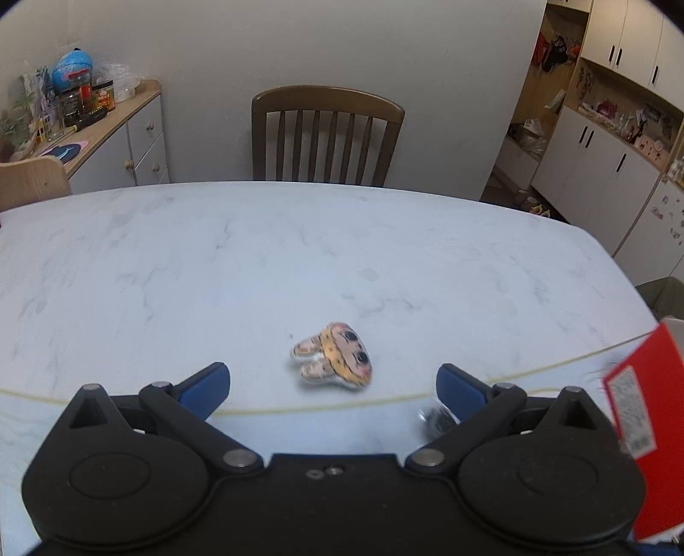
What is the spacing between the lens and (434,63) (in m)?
0.82

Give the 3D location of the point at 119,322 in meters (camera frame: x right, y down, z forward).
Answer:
(-0.190, 0.026, 0.231)

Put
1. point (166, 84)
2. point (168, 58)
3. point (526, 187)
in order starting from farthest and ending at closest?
1. point (526, 187)
2. point (166, 84)
3. point (168, 58)

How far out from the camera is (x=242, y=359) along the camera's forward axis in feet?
0.76

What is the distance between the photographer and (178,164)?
3.077 ft

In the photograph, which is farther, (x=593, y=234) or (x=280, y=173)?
(x=593, y=234)

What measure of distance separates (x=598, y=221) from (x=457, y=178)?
1.35 meters

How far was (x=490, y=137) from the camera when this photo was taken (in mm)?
1065

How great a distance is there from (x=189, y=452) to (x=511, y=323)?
0.33 metres

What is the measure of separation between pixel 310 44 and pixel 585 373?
101.7 centimetres

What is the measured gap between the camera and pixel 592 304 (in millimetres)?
350

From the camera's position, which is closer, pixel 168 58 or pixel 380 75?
pixel 168 58

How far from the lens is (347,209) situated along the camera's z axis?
15.28 inches

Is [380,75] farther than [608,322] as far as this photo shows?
Yes

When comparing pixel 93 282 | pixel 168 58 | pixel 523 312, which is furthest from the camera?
pixel 168 58

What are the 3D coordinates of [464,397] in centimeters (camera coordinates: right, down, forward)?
(4.8, 4.0, 10.9)

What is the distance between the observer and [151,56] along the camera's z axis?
634 mm

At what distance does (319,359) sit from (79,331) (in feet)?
0.71

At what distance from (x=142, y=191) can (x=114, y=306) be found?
0.20 metres

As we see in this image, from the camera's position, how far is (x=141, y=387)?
199 millimetres

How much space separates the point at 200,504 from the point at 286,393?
18.0cm

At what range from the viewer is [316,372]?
20.7 centimetres

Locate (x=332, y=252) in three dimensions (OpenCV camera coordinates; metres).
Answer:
(-0.004, -0.041, 0.329)
